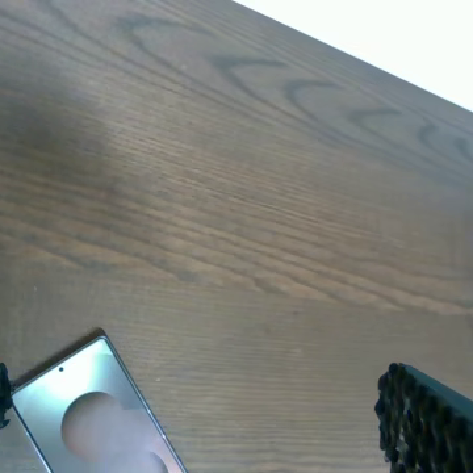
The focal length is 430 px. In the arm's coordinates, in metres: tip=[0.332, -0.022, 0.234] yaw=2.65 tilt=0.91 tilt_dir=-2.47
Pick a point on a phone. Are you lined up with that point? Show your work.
Phone: pixel (91, 425)
Where the gripper would land if it went straight down: (36, 392)
Offset right in the picture ~ 0.041 m
Offset up in the picture ~ -0.021 m
Picture right, in the arm's axes = (cos(yaw), sin(yaw)) = (cos(2.65), sin(2.65)) = (-0.882, 0.472)
Picture up, in the arm's axes = (-sin(yaw), cos(yaw)) = (-0.472, -0.882)
Move = offset right * picture right + offset up * picture up = 0.041 * (-0.882, 0.472) + (-0.021) * (-0.472, -0.882) = (-0.026, 0.038) m
New position = tip + move = (0.332, -0.022) + (-0.026, 0.038) = (0.306, 0.016) m
Distance to move = sqrt((-0.026)**2 + 0.038**2) = 0.046 m
Lined up (within 0.02 m)? 0.046 >= 0.02, so no
